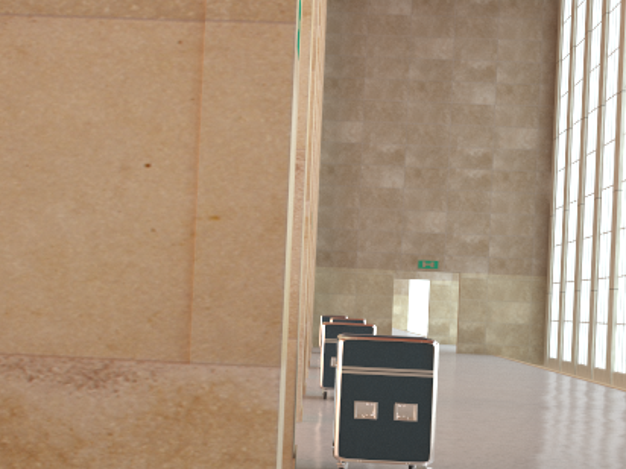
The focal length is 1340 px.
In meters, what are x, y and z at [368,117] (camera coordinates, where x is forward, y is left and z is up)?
(62.37, -2.53, 5.37)

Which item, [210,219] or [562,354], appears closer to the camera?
[210,219]

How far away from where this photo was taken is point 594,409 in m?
27.6

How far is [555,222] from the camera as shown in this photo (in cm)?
6116

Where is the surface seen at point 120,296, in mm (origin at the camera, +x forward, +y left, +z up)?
(8072, 1162, -377)

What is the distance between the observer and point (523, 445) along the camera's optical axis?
62.5 ft

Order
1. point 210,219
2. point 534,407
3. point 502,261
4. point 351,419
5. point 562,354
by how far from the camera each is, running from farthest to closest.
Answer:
1. point 502,261
2. point 562,354
3. point 534,407
4. point 351,419
5. point 210,219

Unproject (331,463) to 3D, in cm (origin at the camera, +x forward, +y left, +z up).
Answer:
(1568, -22, -269)

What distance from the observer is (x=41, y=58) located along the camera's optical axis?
8157 mm

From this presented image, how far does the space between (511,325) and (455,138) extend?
29.3ft

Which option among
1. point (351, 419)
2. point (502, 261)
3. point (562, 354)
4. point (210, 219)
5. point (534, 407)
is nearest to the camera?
point (210, 219)

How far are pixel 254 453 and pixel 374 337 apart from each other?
20.5ft

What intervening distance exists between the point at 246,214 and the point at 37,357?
1.54 meters

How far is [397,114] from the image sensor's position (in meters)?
62.4

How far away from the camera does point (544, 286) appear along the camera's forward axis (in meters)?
61.9

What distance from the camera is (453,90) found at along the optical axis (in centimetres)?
6242

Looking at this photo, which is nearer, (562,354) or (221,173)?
(221,173)

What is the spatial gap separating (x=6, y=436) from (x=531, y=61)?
185 feet

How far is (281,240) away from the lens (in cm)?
806

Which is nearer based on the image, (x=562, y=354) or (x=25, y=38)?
(x=25, y=38)

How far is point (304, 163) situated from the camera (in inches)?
579

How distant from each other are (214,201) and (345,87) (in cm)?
5483

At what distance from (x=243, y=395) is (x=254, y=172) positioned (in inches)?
52.8
